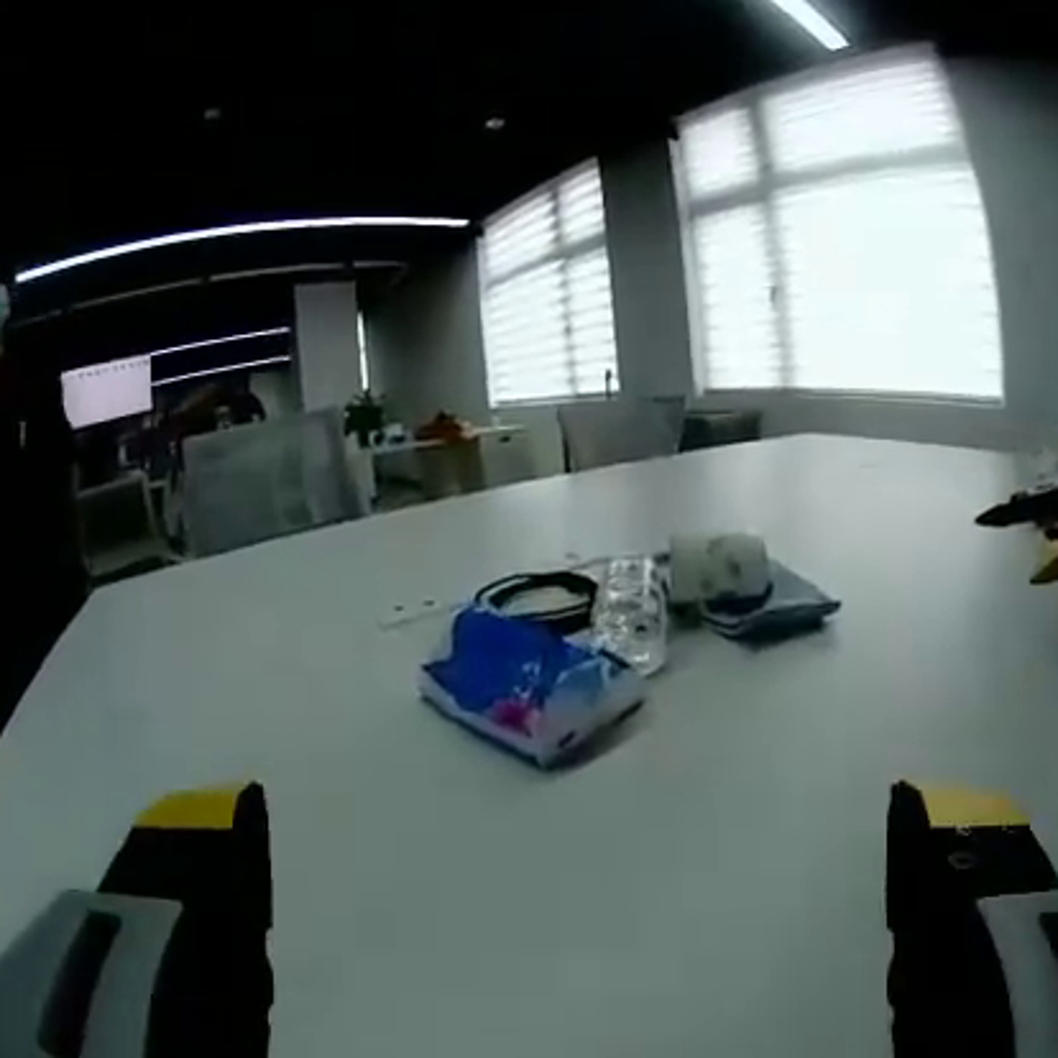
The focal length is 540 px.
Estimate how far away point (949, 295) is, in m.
1.743
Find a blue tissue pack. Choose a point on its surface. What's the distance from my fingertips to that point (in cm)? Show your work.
Where the fingertips would meet: at (579, 746), depth: about 12.4 cm
Blue tissue pack: at (517, 683), depth: about 30.4 cm
Ahead = object depth - fingertip depth = 30.4 - 12.4 = 18.0 cm
Right of the fingertips: about -3.9 cm
Down from the fingertips: about 3.4 cm
Total distance = sqrt(ahead^2 + right^2 + down^2) = sqrt(18.0^2 + (-3.9)^2 + 3.4^2) = 18.7 cm
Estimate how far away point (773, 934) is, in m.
0.166
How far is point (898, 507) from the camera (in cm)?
78.2
